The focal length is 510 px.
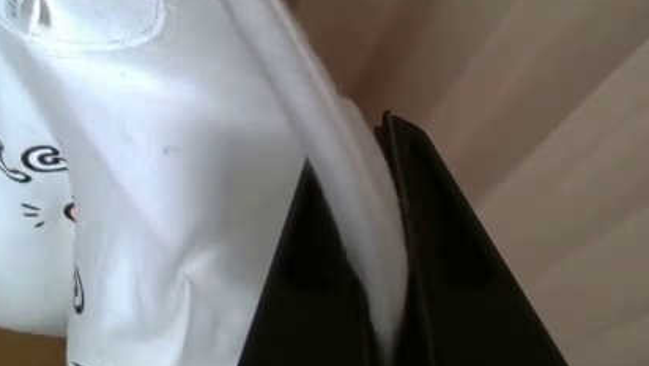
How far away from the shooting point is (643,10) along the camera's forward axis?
548mm

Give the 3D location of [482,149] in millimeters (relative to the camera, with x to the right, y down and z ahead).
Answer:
(247, -53, 794)

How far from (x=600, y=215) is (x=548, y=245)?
0.12m

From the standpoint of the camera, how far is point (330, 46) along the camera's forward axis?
749 millimetres

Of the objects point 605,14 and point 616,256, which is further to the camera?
point 616,256

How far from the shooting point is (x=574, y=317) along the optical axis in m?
1.01

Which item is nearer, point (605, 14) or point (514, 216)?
point (605, 14)

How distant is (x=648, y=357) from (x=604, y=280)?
0.25 metres

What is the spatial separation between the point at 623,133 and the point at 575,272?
33.3 cm

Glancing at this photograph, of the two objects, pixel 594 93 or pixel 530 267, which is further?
pixel 530 267

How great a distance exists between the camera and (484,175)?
832mm

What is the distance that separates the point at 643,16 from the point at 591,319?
0.65 metres

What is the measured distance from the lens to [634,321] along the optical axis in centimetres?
95.1

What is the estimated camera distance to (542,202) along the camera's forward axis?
0.83 m

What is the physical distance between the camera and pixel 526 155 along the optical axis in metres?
0.77

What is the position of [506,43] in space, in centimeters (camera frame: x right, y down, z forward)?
(23.4, -18.0, 64.5)

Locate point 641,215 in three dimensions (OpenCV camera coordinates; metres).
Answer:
(0.483, 0.049, 0.770)

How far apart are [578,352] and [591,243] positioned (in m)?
0.36

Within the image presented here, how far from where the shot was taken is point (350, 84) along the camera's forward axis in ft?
2.60

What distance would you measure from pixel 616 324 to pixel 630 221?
292 millimetres

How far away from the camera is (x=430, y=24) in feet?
2.18
